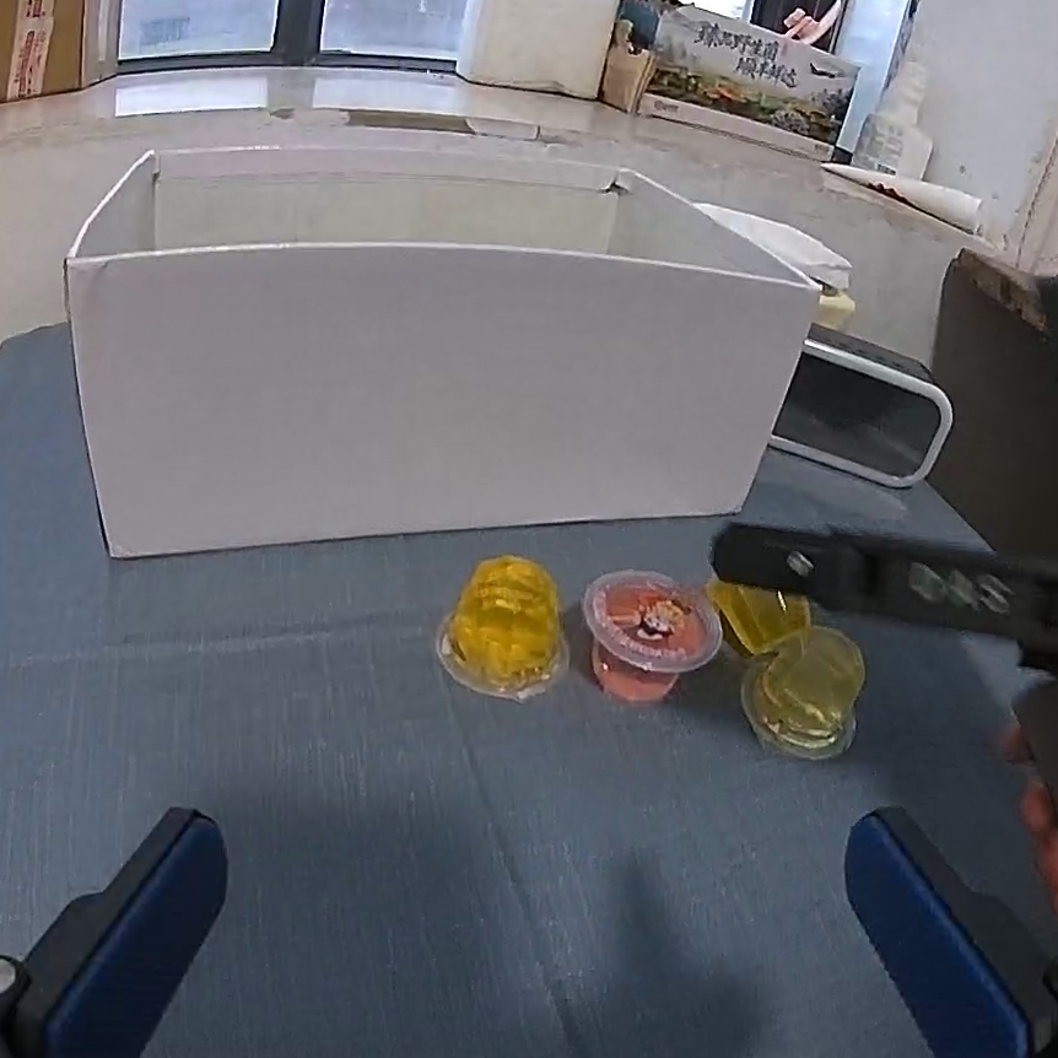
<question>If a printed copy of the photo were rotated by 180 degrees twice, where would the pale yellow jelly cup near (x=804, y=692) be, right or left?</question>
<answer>right</answer>
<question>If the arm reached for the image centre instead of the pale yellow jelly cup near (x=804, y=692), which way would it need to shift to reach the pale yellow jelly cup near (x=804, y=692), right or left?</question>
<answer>right</answer>
